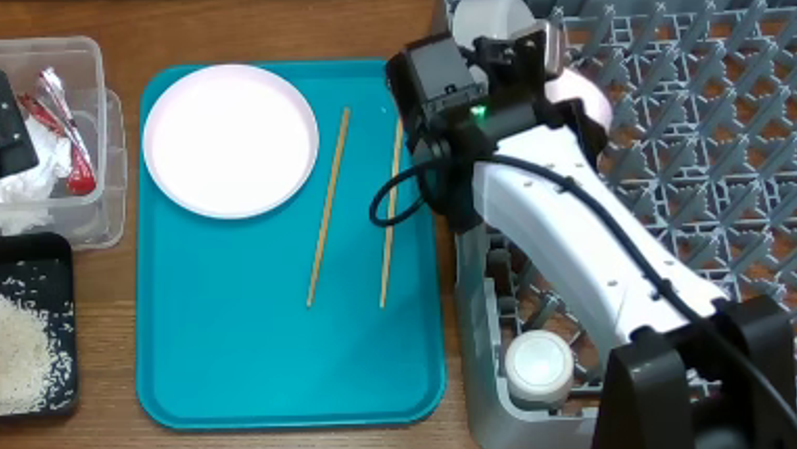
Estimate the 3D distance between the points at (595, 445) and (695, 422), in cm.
5.4
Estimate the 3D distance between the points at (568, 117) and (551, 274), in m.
0.213
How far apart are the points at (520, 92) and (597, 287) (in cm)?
17.4
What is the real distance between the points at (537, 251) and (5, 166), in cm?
34.7
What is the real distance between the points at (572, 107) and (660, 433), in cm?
33.2
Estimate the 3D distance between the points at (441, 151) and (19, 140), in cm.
27.9
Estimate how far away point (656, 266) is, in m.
0.521
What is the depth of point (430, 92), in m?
0.687
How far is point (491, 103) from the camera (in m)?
0.632
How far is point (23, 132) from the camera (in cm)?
62.7
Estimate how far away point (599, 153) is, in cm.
80.8
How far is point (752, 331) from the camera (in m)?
0.480
